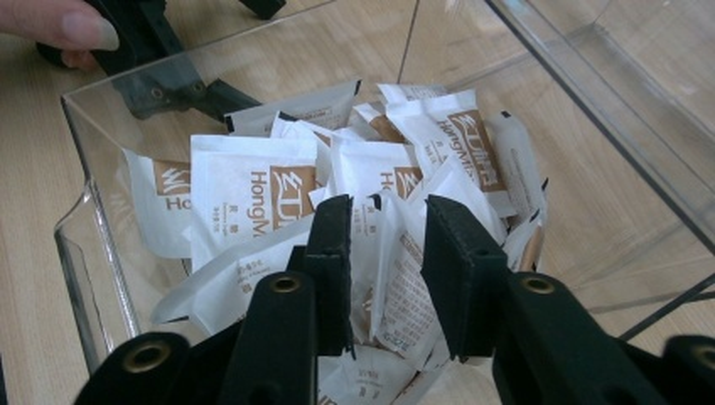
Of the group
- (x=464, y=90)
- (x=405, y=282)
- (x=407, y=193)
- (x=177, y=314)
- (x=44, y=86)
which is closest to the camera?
(x=177, y=314)

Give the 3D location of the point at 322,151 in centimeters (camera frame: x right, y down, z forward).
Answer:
(-1.4, -2.2, 15.6)

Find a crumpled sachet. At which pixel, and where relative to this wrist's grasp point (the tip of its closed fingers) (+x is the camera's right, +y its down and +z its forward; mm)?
(397, 253), offset (5, 11, 10)

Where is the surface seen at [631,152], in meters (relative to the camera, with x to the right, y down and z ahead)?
(0.082, -0.015, 0.108)

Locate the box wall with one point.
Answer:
[83, 253]

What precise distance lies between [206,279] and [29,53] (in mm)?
247

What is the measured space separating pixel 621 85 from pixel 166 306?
31.5 cm

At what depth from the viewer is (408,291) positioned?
12.7 centimetres

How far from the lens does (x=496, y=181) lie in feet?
0.551

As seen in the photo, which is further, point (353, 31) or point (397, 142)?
point (353, 31)

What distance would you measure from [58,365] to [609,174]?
0.326 meters

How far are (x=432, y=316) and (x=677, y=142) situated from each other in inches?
9.33

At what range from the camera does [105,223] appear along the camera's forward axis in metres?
0.104

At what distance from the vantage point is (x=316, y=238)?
0.079m

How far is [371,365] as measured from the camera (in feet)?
0.405

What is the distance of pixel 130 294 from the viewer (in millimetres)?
99

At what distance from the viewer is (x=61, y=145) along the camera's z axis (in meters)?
0.219

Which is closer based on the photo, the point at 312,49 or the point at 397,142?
the point at 397,142

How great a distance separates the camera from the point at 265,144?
15.1cm
